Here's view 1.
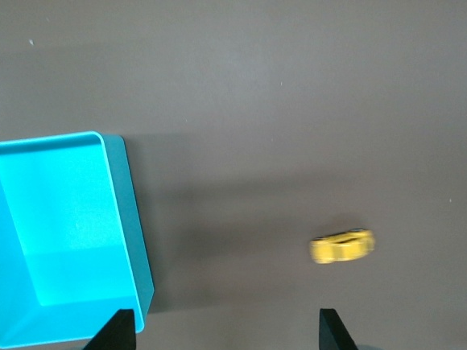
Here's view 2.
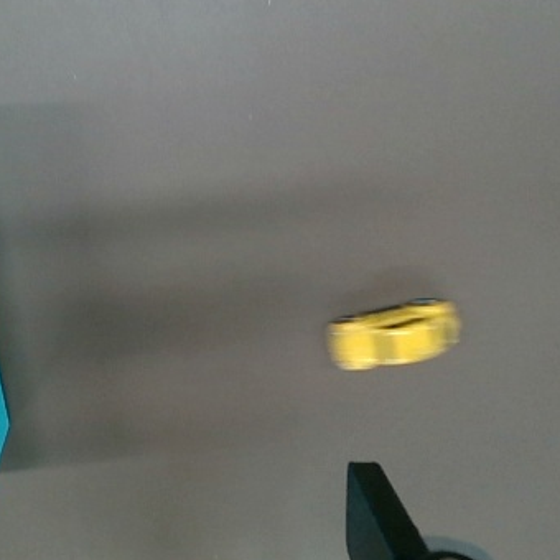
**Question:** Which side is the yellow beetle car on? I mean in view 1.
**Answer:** right

